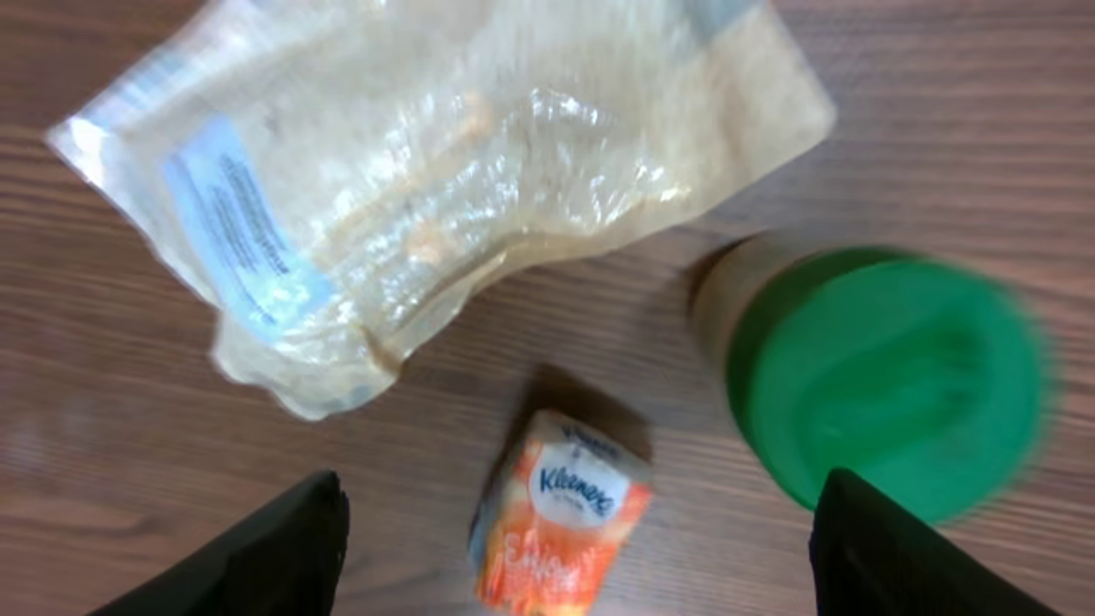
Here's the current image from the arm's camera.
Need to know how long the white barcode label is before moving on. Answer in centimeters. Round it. 7 centimeters.
